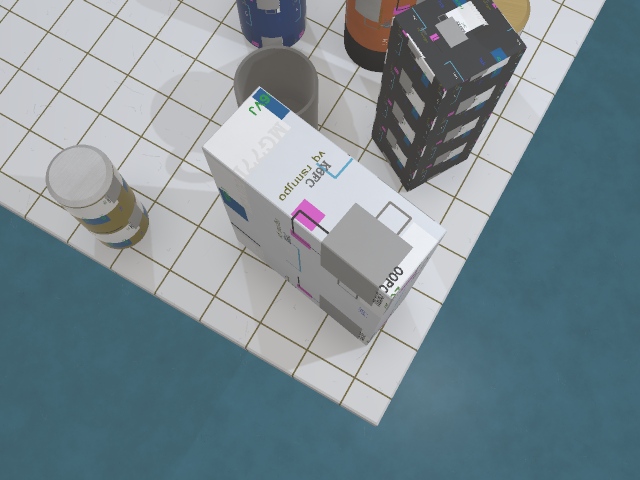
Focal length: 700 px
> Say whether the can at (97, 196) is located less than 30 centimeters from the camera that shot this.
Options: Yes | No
No
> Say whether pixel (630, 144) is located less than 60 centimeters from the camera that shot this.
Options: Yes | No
No
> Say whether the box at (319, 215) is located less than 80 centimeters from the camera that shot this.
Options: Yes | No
Yes
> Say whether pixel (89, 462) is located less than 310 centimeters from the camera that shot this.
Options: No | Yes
Yes
